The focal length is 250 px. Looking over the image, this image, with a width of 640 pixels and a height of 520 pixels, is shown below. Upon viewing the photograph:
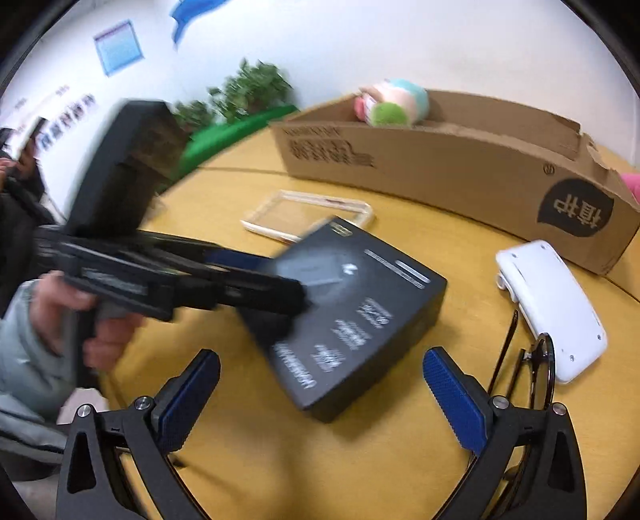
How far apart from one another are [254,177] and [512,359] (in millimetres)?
441

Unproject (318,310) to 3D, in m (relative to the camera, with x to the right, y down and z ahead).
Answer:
(-0.001, 0.017, 0.125)

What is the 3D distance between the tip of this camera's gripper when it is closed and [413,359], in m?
0.061

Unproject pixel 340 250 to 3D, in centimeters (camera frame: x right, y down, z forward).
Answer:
(1.3, -1.7, 15.5)

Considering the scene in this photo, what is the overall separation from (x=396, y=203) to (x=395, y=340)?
0.182m

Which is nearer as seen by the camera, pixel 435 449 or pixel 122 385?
pixel 435 449

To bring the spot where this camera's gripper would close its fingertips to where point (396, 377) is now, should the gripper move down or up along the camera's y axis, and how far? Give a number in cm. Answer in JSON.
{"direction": "down", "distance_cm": 2.5}

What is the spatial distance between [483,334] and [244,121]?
4.453ft

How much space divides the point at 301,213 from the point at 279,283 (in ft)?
0.602

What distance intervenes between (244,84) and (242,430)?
138.9 cm

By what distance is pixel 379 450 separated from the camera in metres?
0.111

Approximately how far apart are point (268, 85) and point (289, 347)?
1.306m

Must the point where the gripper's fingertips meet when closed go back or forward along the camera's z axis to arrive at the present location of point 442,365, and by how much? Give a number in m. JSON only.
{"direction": "back", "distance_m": 0.040}

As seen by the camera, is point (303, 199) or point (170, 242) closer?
point (170, 242)

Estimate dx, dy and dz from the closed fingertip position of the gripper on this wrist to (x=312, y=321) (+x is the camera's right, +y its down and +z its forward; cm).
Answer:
(-0.5, -1.5, -0.7)

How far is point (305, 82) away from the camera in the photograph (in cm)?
97.4

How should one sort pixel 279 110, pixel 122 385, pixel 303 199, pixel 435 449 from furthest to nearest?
pixel 279 110
pixel 303 199
pixel 122 385
pixel 435 449

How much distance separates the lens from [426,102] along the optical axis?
333mm

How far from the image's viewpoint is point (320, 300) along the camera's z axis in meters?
0.130

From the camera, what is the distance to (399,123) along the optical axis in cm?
31.1

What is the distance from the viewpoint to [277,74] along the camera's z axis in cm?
93.2

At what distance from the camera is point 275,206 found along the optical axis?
306 millimetres

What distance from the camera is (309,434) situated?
127 millimetres

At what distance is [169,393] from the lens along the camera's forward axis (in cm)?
6.8

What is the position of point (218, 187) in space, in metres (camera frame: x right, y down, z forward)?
(-0.197, -0.175, 0.425)

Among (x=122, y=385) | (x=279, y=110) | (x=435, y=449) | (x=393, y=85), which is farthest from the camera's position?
(x=279, y=110)

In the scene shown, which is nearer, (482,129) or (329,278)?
(329,278)
